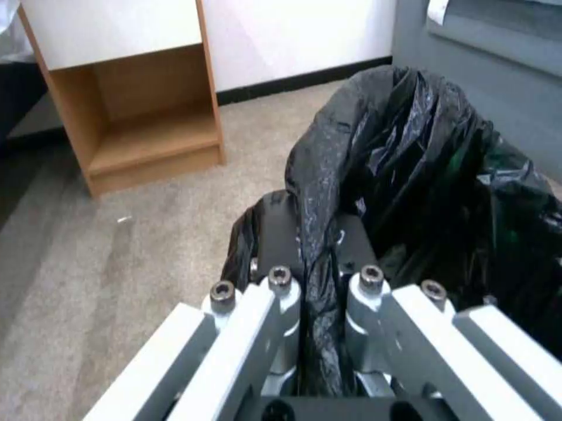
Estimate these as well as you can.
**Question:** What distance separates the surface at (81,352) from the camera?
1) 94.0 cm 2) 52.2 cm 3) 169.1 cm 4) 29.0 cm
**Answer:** 2

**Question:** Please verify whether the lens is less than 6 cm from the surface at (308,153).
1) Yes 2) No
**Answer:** 2

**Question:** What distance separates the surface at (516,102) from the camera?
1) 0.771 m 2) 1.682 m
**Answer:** 1

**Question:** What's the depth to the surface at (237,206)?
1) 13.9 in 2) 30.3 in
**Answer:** 2

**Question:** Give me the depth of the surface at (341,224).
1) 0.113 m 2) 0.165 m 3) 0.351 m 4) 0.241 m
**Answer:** 1

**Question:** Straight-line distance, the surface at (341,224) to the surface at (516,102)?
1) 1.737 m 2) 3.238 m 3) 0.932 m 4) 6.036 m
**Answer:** 3

